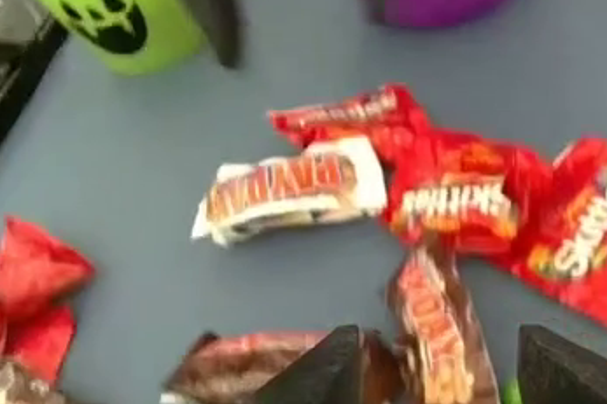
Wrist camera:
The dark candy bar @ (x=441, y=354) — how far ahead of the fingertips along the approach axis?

Around 7.5 cm.

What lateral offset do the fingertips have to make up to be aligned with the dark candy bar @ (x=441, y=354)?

Right 0.8 cm.

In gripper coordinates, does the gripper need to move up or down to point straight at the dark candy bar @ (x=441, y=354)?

Down.

